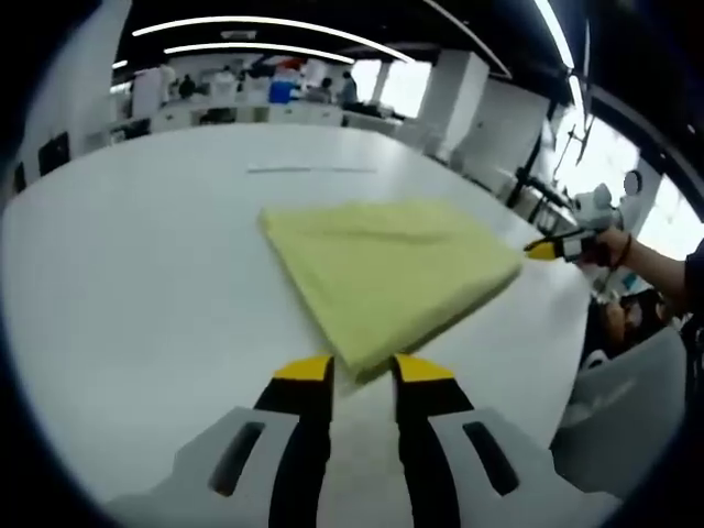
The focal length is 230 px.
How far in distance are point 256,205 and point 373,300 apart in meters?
0.214

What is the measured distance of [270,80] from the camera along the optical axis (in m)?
1.612

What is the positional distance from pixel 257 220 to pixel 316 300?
0.478 feet

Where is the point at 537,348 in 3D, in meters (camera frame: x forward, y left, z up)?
(0.205, -0.209, -0.103)

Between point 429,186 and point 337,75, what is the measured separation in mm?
6232

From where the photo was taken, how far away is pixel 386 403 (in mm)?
143

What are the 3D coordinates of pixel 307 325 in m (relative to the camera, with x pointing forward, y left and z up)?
(0.180, 0.043, -0.051)

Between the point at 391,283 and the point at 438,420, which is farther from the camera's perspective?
the point at 391,283

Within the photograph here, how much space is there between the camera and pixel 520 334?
219 mm

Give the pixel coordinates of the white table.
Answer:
(132,286)

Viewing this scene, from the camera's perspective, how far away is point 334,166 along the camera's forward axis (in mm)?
485

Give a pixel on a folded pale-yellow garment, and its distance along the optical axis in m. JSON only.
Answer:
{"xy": [385, 275], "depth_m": 0.241}

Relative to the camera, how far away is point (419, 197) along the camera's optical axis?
0.461 meters

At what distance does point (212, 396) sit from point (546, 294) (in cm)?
46.0

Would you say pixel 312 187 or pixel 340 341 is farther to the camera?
pixel 312 187

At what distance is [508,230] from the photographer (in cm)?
48.2

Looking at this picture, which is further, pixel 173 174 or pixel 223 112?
pixel 223 112

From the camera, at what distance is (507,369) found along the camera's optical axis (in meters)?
0.178

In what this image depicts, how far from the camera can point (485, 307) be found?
9.66 inches
